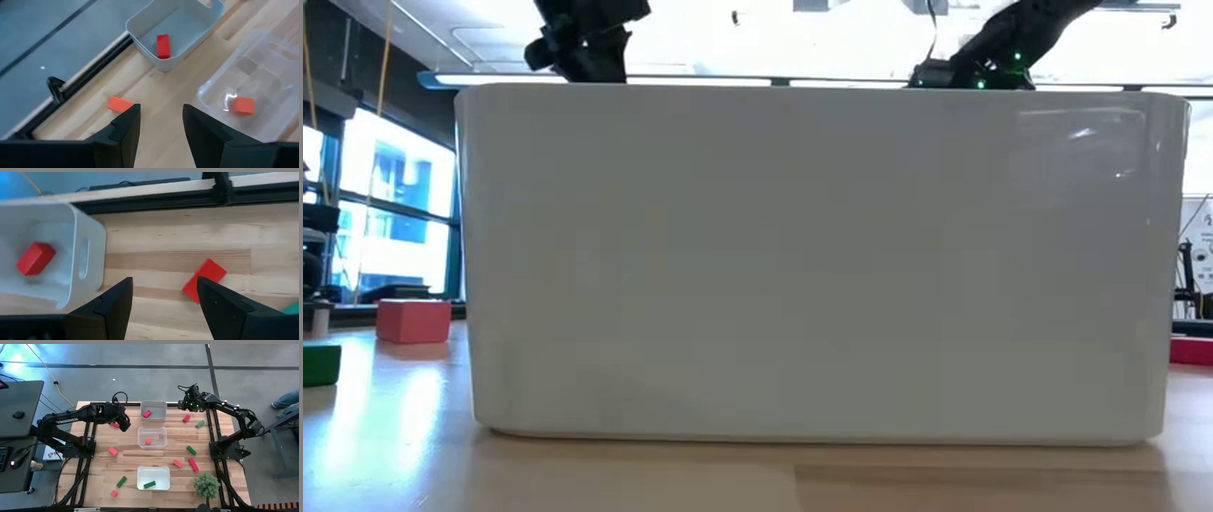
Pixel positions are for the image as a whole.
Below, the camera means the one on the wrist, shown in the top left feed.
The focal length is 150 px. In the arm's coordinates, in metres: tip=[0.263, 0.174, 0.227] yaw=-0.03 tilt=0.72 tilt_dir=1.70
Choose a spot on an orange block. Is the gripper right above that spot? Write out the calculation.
Orange block: pixel (121, 104)
Going straight down, the gripper lands at: (171, 132)
Gap right in the picture ≈ -0.108 m
Gap up in the picture ≈ 0.060 m
Picture right, in the arm's axes = (cos(yaw), sin(yaw)) = (cos(-0.03), sin(-0.03)) = (1.000, -0.030)
Picture up, in the arm's axes = (-sin(yaw), cos(yaw)) = (0.030, 1.000)
Move = gap right * picture right + gap up * picture up = -0.108 * (1.000, -0.030) + 0.060 * (0.030, 1.000) = (-0.106, 0.063) m
Goal = tip + move = (0.263, 0.174) + (-0.106, 0.063) = (0.157, 0.237) m
Distance to move = sqrt((-0.106)^2 + 0.063^2) = 0.123 m
Lined up (within 0.02 m)? 0.123 >= 0.02, so no
